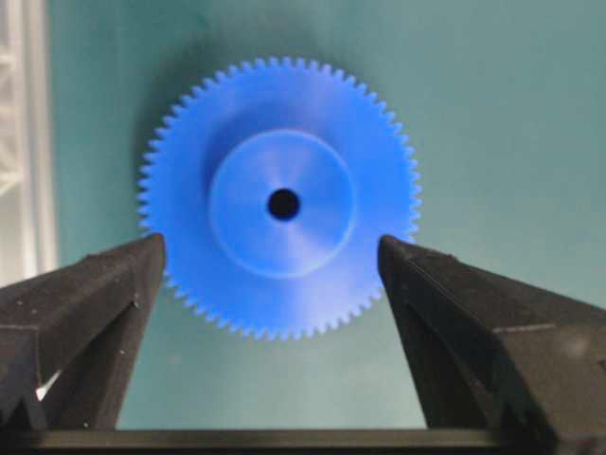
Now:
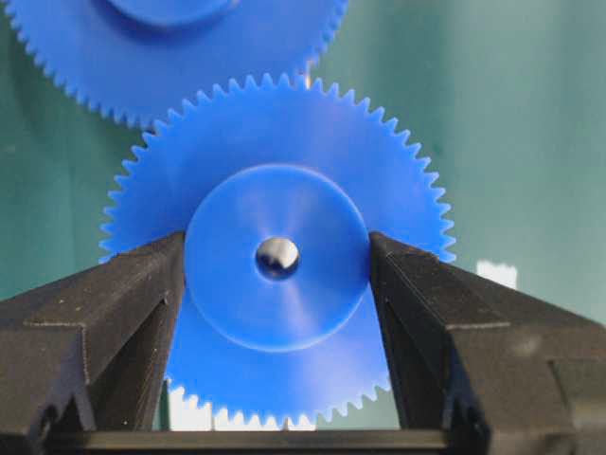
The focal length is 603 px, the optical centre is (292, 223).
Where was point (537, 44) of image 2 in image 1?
out of view
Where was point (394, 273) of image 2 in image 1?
on the gripper
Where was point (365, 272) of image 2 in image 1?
moved
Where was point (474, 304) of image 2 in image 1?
on the gripper
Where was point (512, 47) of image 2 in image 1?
out of view
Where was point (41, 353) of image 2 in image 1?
on the gripper
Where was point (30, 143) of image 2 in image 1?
out of view
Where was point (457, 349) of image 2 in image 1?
on the gripper
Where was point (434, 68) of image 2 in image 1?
out of view
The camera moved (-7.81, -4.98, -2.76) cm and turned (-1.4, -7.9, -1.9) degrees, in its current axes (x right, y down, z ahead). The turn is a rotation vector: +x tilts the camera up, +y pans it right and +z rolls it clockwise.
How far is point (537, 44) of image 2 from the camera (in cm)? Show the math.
Same point in image 1: out of view, so can't triangulate
Estimated depth: about 23.9 cm
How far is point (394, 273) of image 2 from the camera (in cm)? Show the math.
Same point in image 1: it moves with the camera, so can't triangulate
Estimated depth: about 13.1 cm
